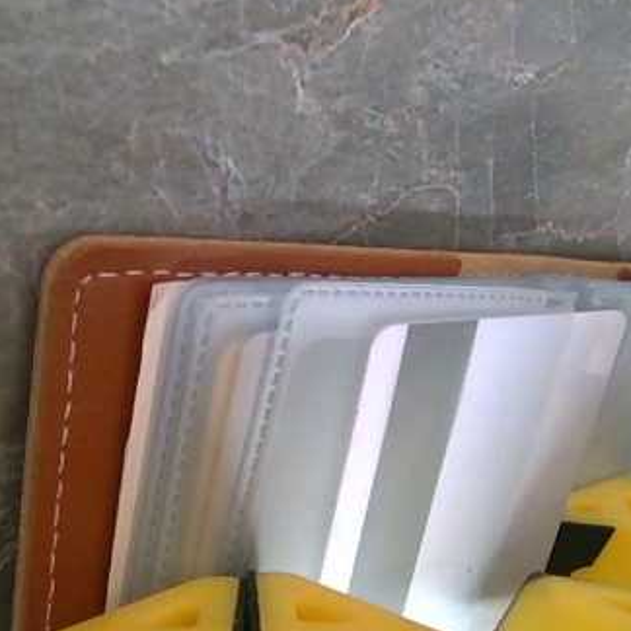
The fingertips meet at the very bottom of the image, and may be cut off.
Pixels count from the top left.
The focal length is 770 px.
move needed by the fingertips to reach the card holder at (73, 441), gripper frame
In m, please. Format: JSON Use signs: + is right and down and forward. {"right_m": -0.018, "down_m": -0.027, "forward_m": -0.003}
